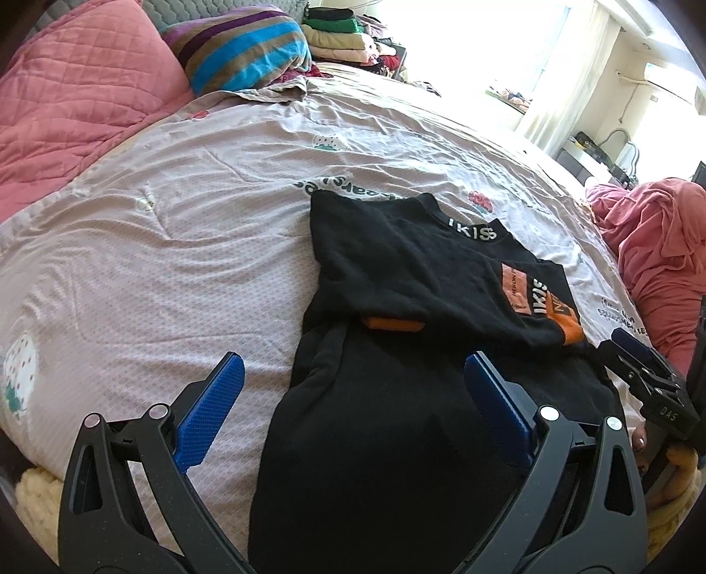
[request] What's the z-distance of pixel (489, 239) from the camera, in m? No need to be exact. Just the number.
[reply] 0.36
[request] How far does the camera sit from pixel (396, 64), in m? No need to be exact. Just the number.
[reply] 1.72
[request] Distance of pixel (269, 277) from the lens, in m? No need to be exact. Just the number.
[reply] 0.22
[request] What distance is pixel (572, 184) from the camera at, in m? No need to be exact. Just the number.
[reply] 1.07
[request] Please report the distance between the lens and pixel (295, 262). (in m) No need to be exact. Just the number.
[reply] 0.24
